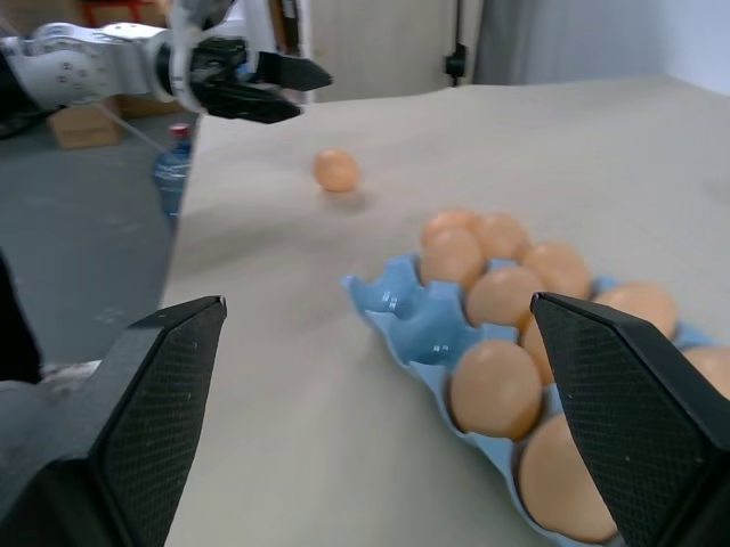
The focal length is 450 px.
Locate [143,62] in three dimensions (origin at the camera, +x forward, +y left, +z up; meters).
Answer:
(0.347, 0.167, 0.165)

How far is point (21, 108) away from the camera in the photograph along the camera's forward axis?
0.349 m

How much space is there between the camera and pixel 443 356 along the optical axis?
0.822 ft

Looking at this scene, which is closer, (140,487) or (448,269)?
(140,487)

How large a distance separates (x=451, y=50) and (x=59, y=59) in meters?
0.727

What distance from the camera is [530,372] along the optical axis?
19.1 cm

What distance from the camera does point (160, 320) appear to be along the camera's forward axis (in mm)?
78

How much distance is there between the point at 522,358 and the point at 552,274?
7.9cm

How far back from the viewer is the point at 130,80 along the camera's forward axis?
35.5 centimetres

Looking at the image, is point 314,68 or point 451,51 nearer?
point 314,68

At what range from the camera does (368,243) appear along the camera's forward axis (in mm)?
370

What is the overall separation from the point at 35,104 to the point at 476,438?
402mm

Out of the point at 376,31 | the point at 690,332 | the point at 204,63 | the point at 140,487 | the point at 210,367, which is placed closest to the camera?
the point at 140,487

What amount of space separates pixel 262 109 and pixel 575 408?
1.012 feet

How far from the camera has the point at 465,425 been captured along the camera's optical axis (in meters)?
0.196

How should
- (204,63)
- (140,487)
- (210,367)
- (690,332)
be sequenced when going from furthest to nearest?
(204,63)
(690,332)
(210,367)
(140,487)

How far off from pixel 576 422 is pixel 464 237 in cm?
20.4

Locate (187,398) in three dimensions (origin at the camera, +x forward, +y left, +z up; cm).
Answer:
(7.9, 3.0, -2.2)

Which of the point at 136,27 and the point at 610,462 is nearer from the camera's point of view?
the point at 610,462

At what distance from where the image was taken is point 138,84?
359 mm

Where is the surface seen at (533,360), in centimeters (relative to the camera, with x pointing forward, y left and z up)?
(19.7, -7.8, -3.9)

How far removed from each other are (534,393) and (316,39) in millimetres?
857

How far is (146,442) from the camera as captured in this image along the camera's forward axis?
64mm
